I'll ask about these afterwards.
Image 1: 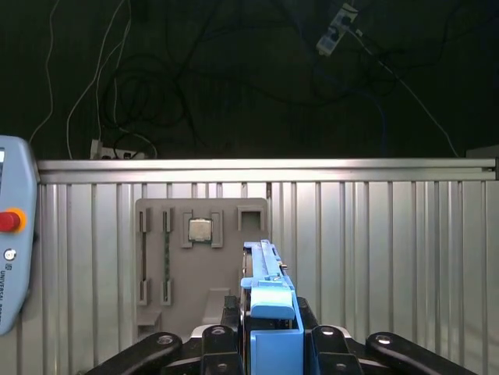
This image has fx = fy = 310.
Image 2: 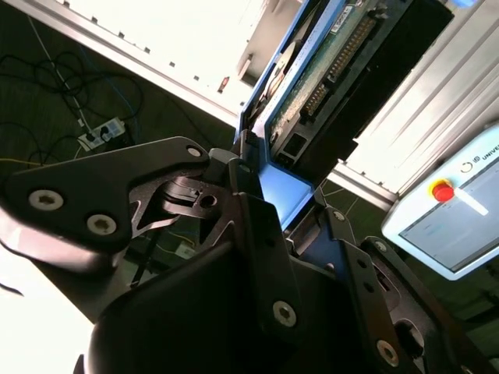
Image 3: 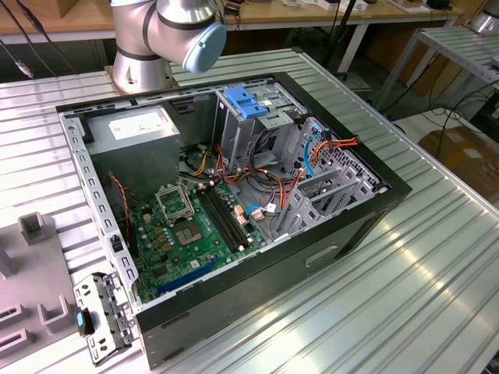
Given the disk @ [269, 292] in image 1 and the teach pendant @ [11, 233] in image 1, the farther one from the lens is the teach pendant.
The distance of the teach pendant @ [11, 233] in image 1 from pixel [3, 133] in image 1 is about 117.9 cm.
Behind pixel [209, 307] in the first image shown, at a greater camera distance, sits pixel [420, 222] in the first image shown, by 10.4 cm.
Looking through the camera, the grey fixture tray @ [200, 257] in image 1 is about 47.8 cm away.
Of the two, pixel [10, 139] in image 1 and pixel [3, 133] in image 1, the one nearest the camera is pixel [10, 139] in image 1.
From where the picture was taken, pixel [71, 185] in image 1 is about 48.4 cm away.
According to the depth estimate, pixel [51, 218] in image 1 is 48.0 cm from the camera.
